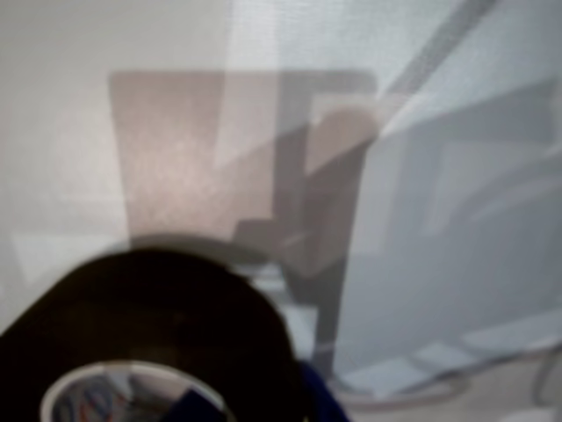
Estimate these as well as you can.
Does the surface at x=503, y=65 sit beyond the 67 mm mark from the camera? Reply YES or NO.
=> YES
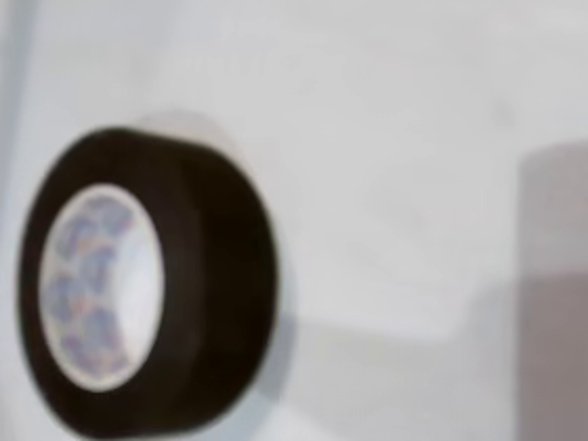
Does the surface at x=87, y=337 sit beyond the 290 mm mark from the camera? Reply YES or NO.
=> NO
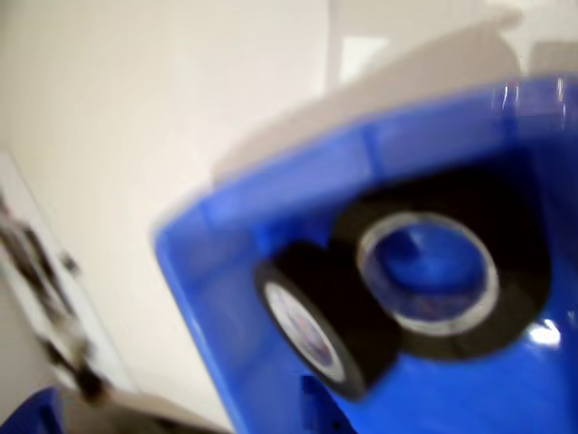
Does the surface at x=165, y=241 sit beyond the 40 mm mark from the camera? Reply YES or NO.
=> YES
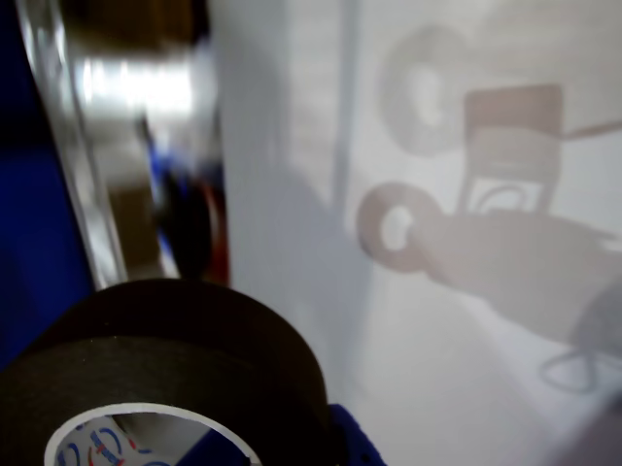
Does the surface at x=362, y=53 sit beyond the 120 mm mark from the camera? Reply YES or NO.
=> YES
